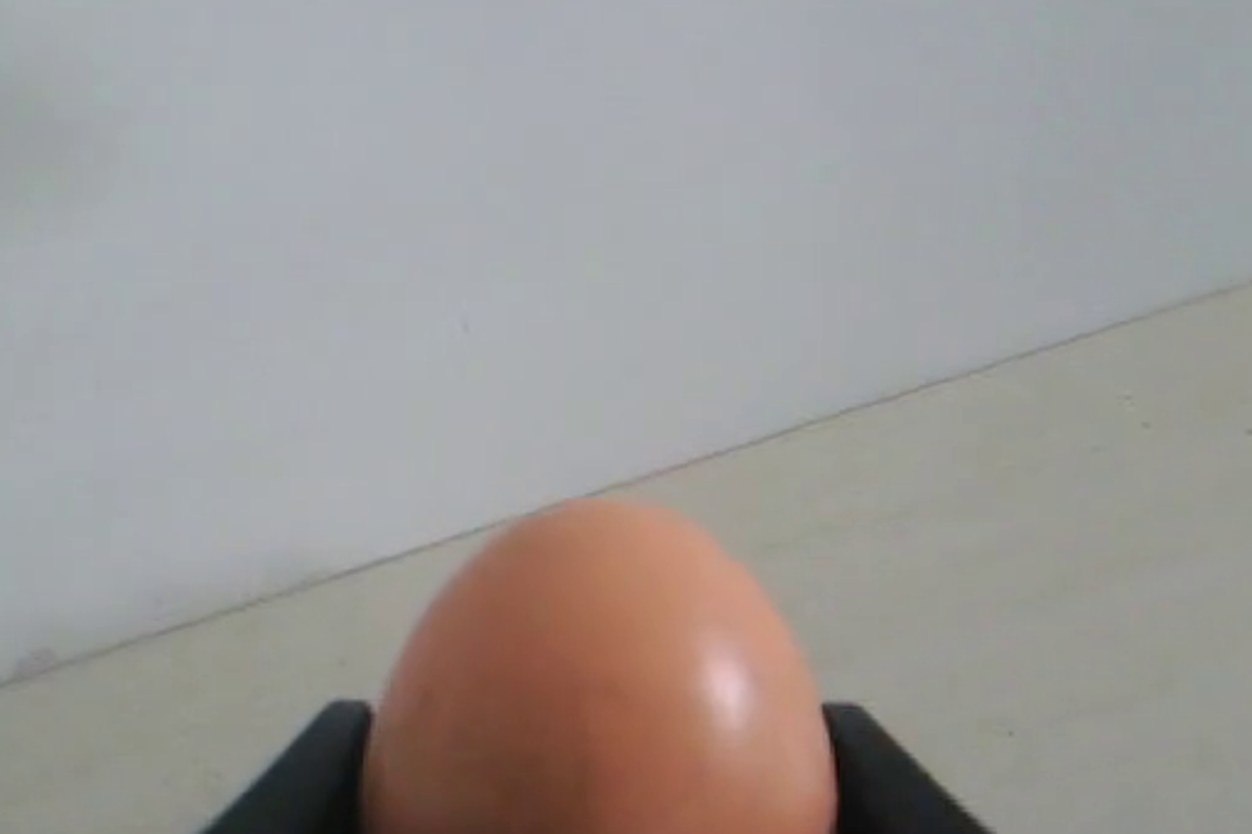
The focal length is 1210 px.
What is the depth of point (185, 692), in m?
0.478
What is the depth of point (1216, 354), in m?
0.487
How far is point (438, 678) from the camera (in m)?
0.096
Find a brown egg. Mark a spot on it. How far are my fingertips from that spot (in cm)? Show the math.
Where the fingertips would meet: pixel (594, 787), depth: about 12.0 cm
Brown egg: pixel (600, 761), depth: about 8.7 cm
Forward = object depth - fingertip depth = 8.7 - 12.0 = -3.3 cm
Right of the fingertips: about 0.1 cm
Down from the fingertips: about -1.1 cm
Total distance = sqrt(forward^2 + right^2 + down^2) = sqrt((-3.3)^2 + 0.1^2 + (-1.1)^2) = 3.5 cm
